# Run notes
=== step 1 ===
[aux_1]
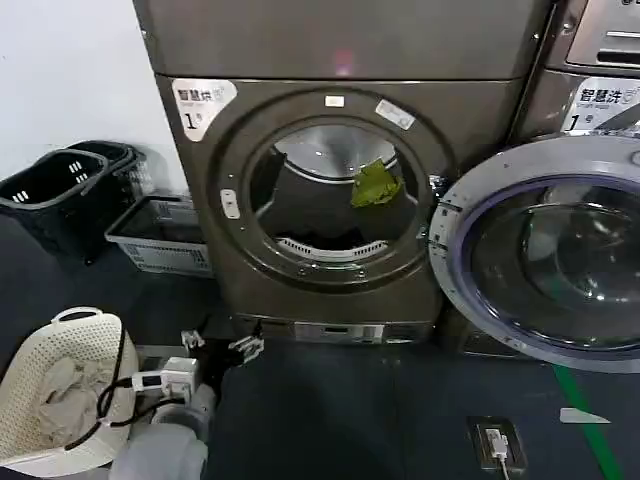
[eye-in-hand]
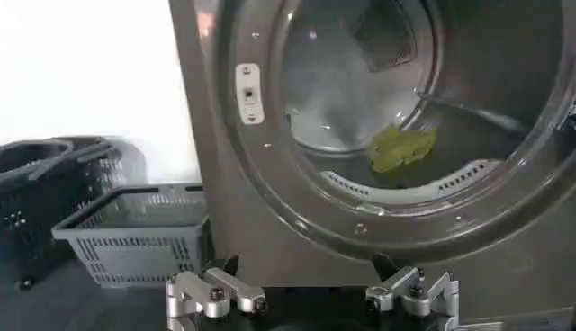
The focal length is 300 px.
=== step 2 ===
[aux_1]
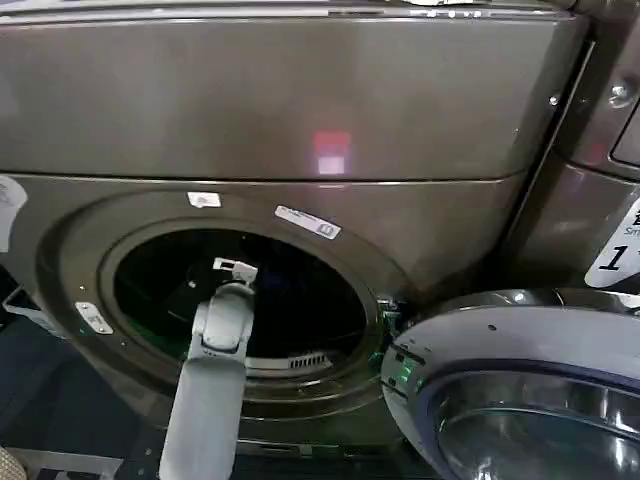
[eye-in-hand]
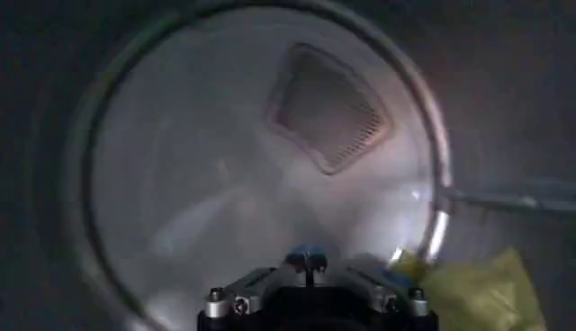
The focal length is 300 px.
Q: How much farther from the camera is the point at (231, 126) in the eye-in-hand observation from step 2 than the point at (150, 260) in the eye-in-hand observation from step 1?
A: 16.1cm
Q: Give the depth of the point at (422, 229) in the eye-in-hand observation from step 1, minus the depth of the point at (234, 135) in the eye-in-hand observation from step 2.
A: -17.8cm
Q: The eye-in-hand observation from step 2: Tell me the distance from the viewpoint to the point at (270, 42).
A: ~20.1cm
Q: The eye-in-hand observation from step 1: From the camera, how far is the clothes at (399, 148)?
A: ~5.7cm
